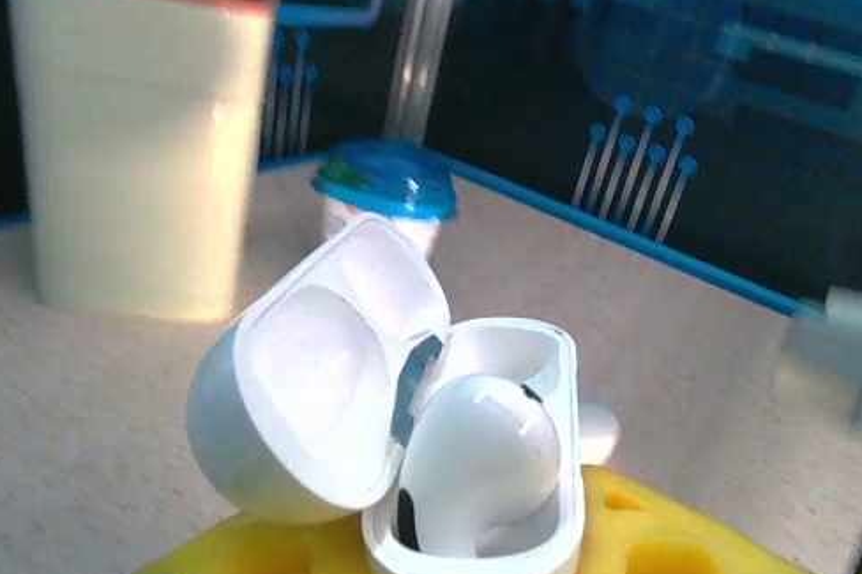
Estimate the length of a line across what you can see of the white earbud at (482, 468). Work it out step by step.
Actual span ≈ 1.5 cm
Endpoints: (404, 457), (558, 479)
Apparent span = √((558 - 404)² + (479 - 457)²) = 156 px
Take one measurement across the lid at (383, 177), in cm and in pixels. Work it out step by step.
Actual span ≈ 8.9 cm
Endpoints: (320, 168), (453, 187)
Apparent span = √((453 - 320)² + (187 - 168)²) = 134 px
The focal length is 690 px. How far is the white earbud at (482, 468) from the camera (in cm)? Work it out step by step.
Depth = focal length · actual span / apparent span = 690 · 1.5 / 156 = 6.6 cm
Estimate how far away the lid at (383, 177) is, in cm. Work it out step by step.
Depth = focal length · actual span / apparent span = 690 · 8.9 / 134 = 45.8 cm
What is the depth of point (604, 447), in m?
0.393
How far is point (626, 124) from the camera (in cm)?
78.1
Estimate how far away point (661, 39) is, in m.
0.737
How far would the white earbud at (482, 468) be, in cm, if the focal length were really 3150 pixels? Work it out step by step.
Depth = focal length · actual span / apparent span = 3150 · 1.5 / 156 = 30.3 cm
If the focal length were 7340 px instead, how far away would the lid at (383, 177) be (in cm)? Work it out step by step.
Depth = focal length · actual span / apparent span = 7340 · 8.9 / 134 = 487.5 cm
